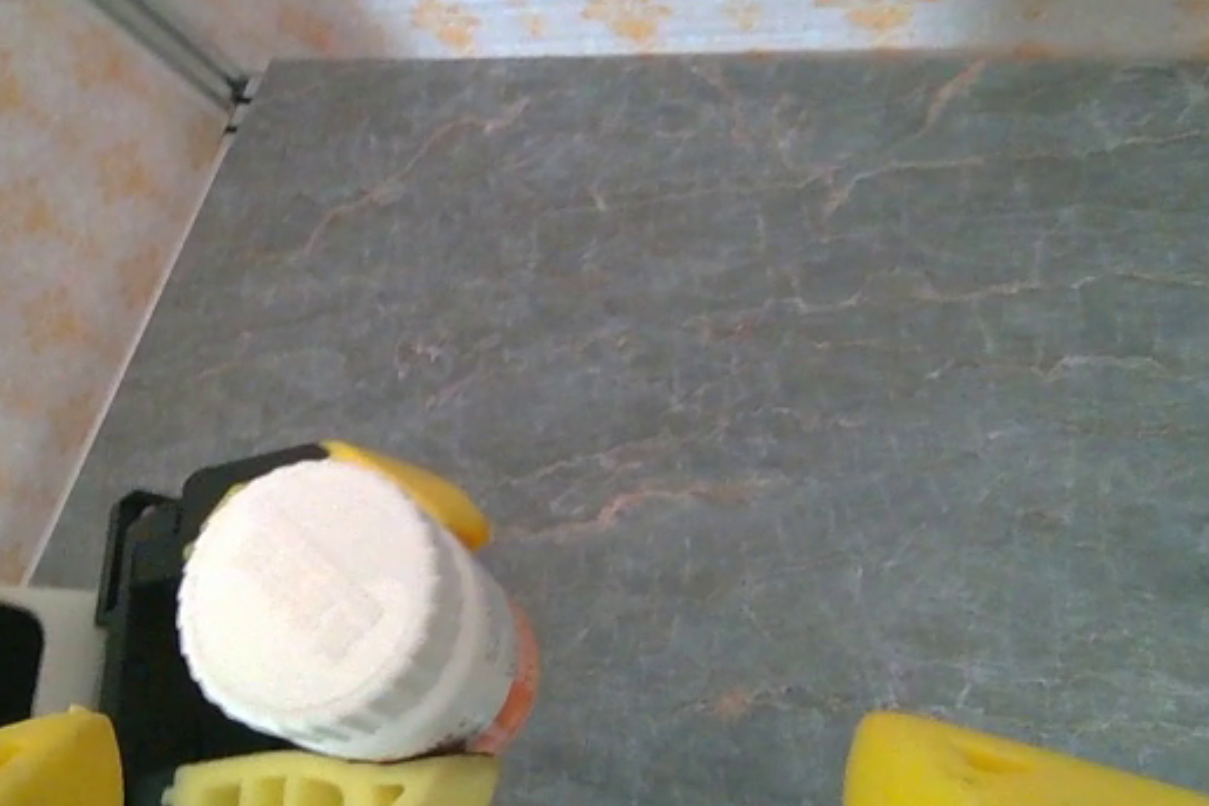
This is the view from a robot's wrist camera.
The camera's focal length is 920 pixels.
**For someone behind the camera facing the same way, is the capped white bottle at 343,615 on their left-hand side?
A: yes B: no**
A: yes

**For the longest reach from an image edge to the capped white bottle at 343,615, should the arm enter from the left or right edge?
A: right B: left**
A: right

